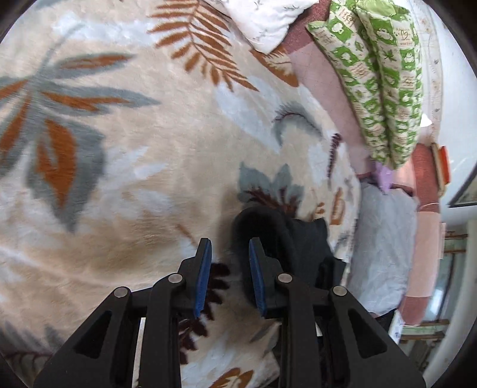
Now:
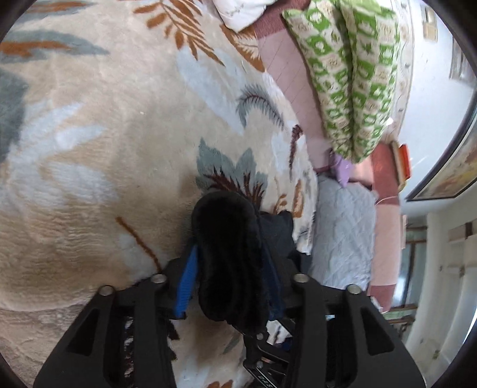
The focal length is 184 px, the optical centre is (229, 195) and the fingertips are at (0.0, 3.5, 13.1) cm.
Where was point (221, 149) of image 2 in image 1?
[259, 168]
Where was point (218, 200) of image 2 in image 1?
[251, 212]
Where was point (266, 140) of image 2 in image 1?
[303, 154]
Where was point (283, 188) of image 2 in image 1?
[321, 197]
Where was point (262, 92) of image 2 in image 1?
[298, 108]
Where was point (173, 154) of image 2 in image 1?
[219, 176]
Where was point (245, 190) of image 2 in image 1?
[282, 201]
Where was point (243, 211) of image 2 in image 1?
[270, 221]
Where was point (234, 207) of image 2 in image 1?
[266, 218]
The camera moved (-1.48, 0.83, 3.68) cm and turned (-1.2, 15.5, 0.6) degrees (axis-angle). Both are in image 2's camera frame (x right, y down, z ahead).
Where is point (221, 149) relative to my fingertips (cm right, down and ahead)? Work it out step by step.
Match in image 1: (259, 168)
Lens distortion: small
Corrected for the turn = (259, 168) rotated by (1.2, -15.5, -0.6) degrees = (209, 164)
Disparity in y = 164 - 149 = 15 px
Pixels from centre = 164 - 195 = -31 px
Depth = (focal length * move down - pixels from centre * move ahead) / disparity = (184 * 0.83 - (-31) * 3.68) / 15 = (152.72 - (-114.08)) / 15 = 266.8 / 15 = 17.8 cm
Right of the camera: about -0.8 cm
Down from the camera: about -4.6 cm
Offset = (right, down, depth) - fingertips = (-0.8, -4.6, 17.8) - (0.0, 3.5, 13.1) = (-0.8, -8.1, 4.7) cm
Between the fingers? no
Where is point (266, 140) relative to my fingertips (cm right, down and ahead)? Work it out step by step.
Match in image 1: (303, 154)
Lens distortion: too large to triangulate
Depth by eye: about 27.5 cm
Right of the camera: about 5.8 cm
Down from the camera: about -8.6 cm
Offset = (right, down, depth) - fingertips = (5.8, -8.6, 27.5) - (0.0, 3.5, 13.1) = (5.8, -12.1, 14.4) cm
Between the fingers? no
